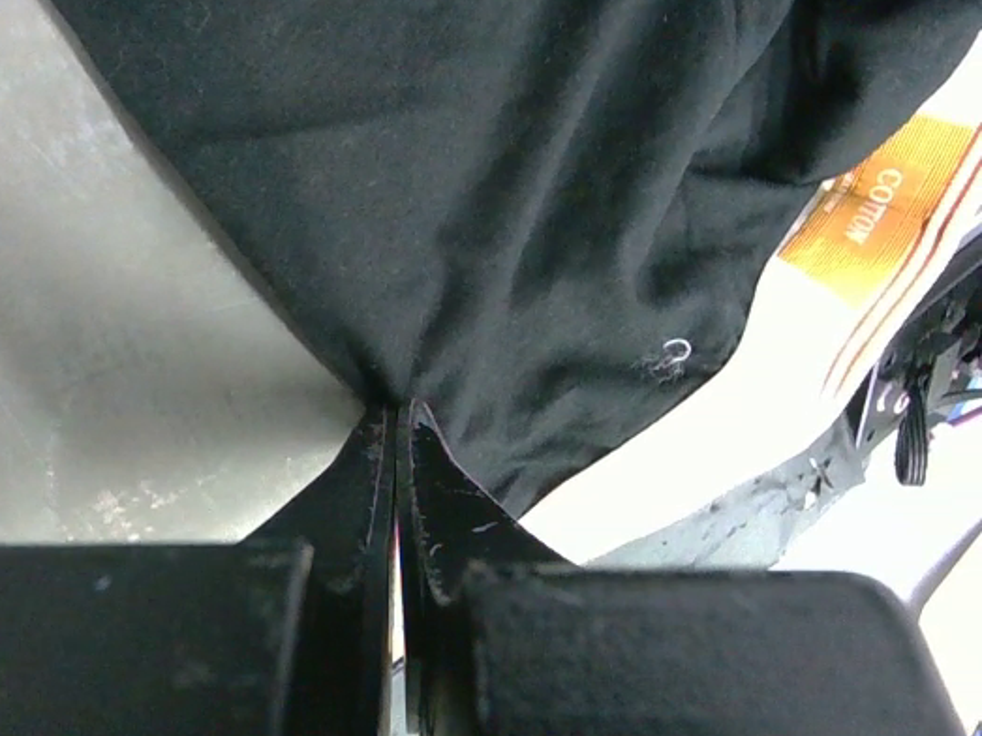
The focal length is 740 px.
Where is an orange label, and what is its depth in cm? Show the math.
Location: (866, 222)
Edges: (823, 284), (934, 119)
Span in pixels = √((934 − 823)² + (284 − 119)²) = 199 px
Physical span ≈ 5.0 cm
Depth = focal length × physical span ÷ span in pixels = 740 × 5.0 ÷ 199 = 18.6 cm
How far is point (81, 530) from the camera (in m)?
0.122
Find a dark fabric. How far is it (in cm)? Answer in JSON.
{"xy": [513, 126], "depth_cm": 13.4}
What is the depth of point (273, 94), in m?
0.108
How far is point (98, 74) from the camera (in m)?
0.095
